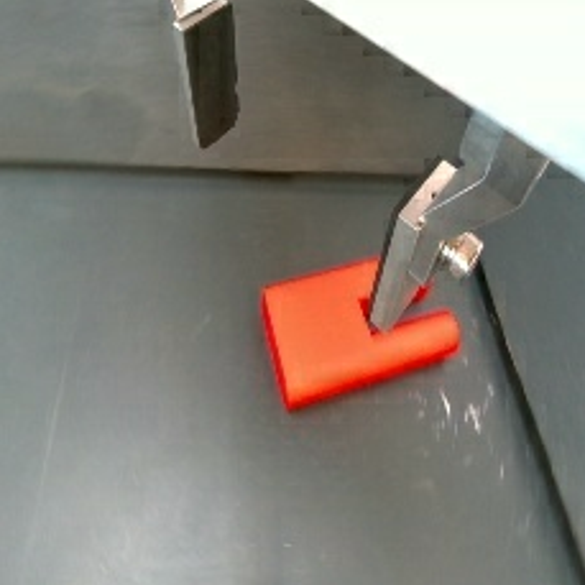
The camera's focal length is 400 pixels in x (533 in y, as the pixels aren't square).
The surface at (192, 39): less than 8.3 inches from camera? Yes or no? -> yes
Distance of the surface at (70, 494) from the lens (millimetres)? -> 182 millimetres or so.
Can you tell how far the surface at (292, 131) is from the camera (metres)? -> Estimated at 0.276 metres.
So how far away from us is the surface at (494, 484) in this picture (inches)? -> 8.2 inches.
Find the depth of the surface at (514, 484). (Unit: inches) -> Its depth is about 8.2 inches.
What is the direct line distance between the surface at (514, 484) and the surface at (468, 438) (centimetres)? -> Straight line: 2.6 centimetres.
